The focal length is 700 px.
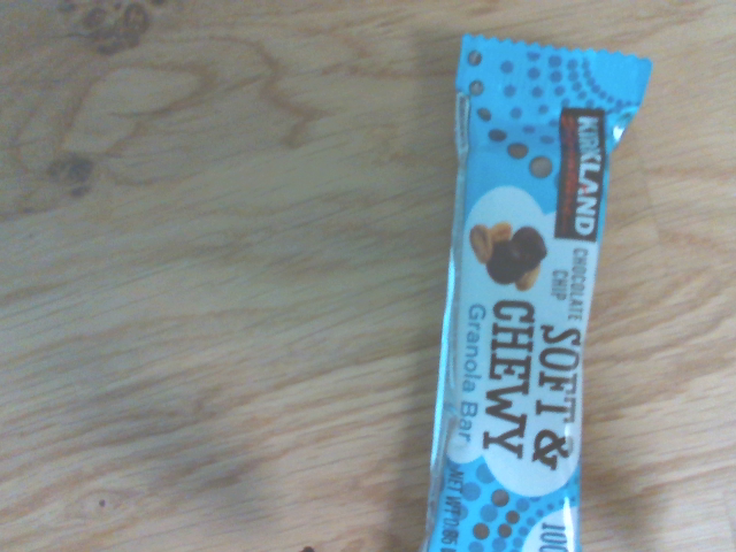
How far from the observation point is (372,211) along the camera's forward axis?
0.172m

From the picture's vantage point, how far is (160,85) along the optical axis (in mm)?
177

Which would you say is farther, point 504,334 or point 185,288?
point 185,288

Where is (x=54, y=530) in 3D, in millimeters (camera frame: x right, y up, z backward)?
(-78, -65, -174)

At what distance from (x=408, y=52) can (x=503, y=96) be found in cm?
2.9

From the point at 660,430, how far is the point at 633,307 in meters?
0.030

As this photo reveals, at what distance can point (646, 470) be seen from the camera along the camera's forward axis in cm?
16.6

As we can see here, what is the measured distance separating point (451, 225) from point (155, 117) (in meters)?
0.079

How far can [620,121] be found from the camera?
159 millimetres

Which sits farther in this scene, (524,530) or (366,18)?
(366,18)

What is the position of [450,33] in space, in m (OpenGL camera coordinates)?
(0.020, 0.058, -0.173)

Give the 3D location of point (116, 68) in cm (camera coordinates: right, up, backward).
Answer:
(-6.4, 5.1, -17.8)

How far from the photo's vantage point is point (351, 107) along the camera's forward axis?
6.83 inches

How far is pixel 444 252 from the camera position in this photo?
171mm

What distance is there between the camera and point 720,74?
168 mm

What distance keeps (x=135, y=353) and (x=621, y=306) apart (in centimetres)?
11.9

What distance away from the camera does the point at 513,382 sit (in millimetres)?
151

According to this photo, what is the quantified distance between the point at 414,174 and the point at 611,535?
0.321 feet

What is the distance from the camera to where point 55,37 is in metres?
0.179

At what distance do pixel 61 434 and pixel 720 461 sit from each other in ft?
0.522

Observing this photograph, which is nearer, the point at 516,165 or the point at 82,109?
the point at 516,165
